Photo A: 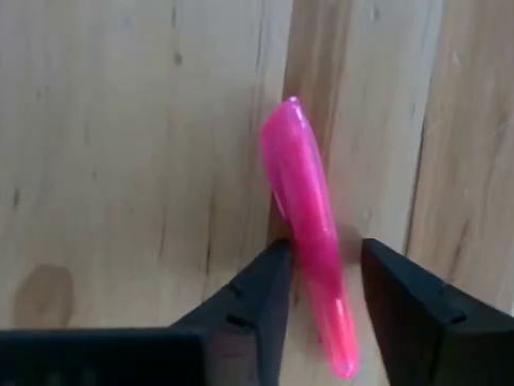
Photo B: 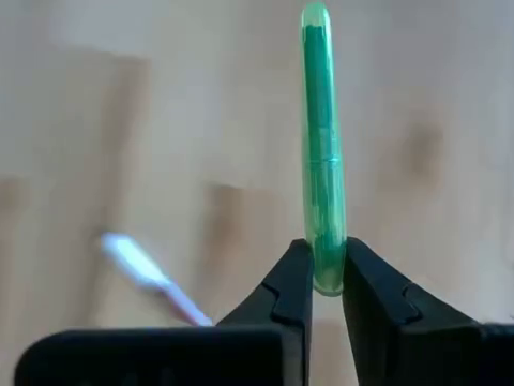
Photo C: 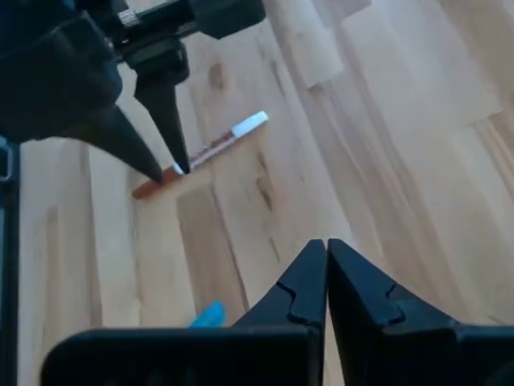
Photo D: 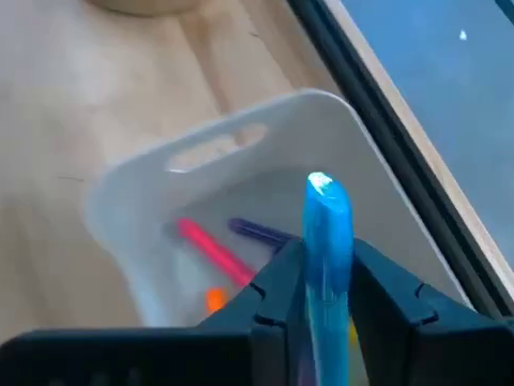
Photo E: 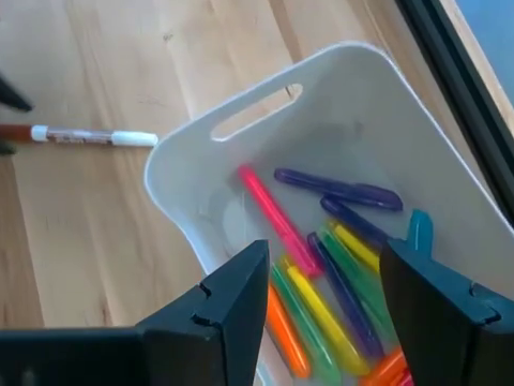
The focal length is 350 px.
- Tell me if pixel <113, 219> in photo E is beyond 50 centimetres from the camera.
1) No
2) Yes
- 1
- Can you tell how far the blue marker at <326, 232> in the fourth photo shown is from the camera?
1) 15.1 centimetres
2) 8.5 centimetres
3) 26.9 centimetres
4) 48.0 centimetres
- 2
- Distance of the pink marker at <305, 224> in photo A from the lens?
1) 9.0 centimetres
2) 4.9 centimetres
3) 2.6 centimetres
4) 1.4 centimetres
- 1
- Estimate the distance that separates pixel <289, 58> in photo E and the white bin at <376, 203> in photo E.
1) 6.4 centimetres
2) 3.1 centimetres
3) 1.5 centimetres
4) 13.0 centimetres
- 4
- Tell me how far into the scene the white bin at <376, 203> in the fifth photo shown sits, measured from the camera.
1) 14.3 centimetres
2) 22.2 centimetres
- 2
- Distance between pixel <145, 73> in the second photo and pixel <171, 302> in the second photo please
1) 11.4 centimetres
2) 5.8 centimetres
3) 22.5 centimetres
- 1
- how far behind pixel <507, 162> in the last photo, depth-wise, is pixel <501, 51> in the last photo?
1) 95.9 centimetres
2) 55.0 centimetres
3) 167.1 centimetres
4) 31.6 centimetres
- 1
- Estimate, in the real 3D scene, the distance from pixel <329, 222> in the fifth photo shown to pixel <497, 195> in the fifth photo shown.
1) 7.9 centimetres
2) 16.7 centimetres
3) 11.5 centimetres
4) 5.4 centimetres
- 3
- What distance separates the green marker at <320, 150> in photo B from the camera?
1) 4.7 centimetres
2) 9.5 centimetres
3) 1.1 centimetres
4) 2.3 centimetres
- 2
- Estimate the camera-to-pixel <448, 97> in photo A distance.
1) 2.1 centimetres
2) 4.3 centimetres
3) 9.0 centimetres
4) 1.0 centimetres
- 3
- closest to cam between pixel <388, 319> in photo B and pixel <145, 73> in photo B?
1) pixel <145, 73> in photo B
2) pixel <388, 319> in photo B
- 2
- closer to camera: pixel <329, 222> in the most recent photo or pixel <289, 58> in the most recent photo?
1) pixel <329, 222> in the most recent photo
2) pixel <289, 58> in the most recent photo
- 1
